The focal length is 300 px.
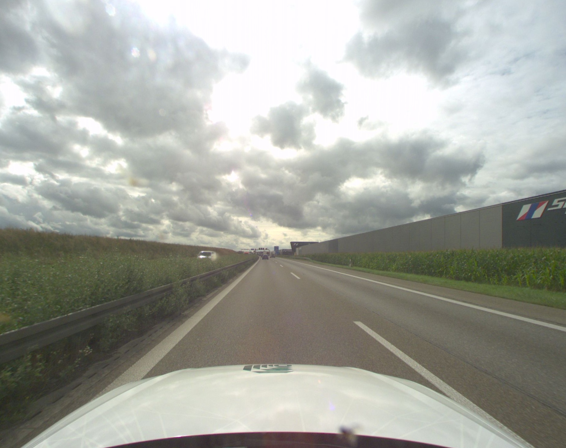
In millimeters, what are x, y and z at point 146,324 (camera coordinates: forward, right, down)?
(6160, -3005, 2174)

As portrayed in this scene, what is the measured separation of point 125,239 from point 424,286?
59.0 m

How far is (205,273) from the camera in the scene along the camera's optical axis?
41.6 feet

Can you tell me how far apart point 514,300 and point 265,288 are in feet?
29.4

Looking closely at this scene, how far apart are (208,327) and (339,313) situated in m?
3.36

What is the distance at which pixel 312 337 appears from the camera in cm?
534

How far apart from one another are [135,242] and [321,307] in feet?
204

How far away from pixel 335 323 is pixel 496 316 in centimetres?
401

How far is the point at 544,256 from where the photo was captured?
15964mm

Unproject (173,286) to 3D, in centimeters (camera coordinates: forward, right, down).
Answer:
(764, -295, 165)

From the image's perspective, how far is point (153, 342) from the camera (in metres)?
4.93

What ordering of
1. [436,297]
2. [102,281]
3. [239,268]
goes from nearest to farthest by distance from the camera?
[102,281] < [436,297] < [239,268]

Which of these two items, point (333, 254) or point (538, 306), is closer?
point (538, 306)

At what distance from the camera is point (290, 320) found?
6804mm

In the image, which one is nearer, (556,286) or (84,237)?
(556,286)

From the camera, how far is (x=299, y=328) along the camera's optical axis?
19.5 ft

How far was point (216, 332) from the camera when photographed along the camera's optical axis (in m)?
5.72

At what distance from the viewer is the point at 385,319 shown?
22.6 feet

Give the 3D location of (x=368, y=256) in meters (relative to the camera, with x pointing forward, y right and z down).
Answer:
(39.51, 11.09, 4.23)

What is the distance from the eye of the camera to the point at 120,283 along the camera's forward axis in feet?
16.4

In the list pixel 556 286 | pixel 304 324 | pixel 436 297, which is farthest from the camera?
pixel 556 286

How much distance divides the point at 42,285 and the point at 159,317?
9.10ft

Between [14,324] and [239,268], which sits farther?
[239,268]
